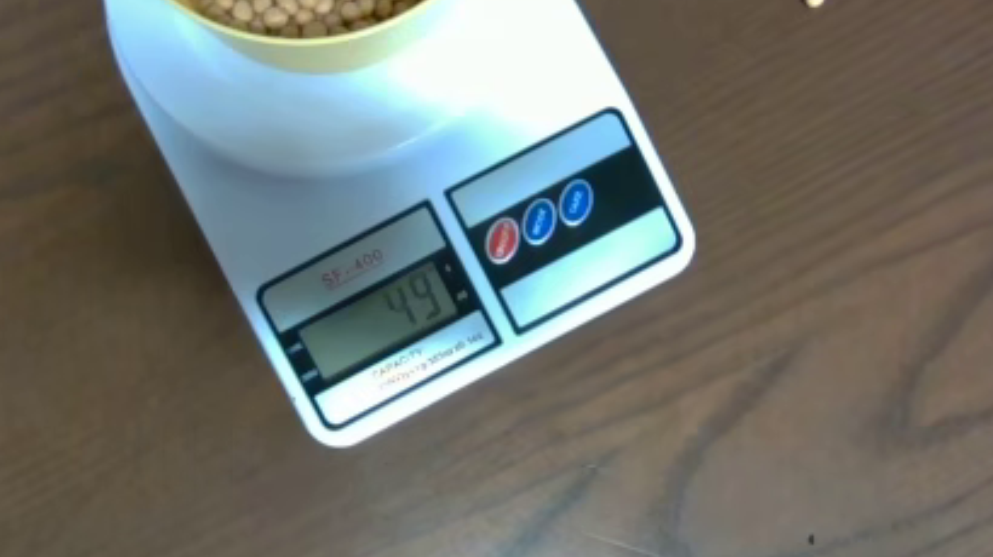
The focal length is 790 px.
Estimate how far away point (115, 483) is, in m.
0.28
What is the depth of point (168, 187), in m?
0.29
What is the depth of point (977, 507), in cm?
28.5
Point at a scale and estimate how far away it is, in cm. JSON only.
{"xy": [417, 260], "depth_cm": 26.9}
